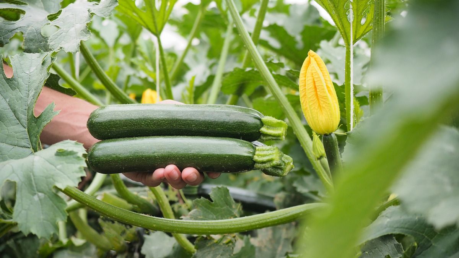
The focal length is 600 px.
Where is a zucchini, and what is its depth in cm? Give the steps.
Position in the image: (186, 155)
Opposite edges: (87, 153), (291, 159)
Size in pixels = √((291 − 87)² + (159 − 153)²) = 204 px
Actual size ≈ 20.5 cm
Depth = focal length × actual size ÷ size in pixels = 600 × 20.5 ÷ 204 = 60.3 cm
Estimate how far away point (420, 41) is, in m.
0.371
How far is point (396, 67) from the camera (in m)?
0.366
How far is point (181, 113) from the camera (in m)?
0.617
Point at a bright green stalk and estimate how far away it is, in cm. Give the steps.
Position in the image: (193, 225)
Opposite edges: (61, 190), (323, 206)
Size in pixels = √((323 − 61)² + (206 − 190)²) = 262 px
Actual size ≈ 25.8 cm
Depth = focal length × actual size ÷ size in pixels = 600 × 25.8 ÷ 262 = 59.1 cm
